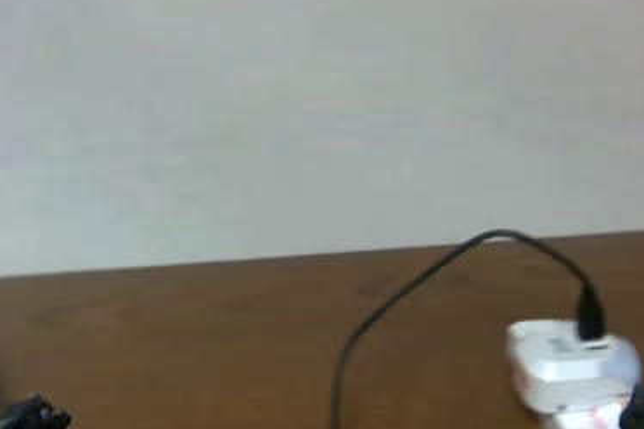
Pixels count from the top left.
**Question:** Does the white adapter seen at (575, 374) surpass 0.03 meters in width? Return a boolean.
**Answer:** True

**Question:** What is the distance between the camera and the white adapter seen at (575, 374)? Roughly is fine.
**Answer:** Maybe 13 inches.

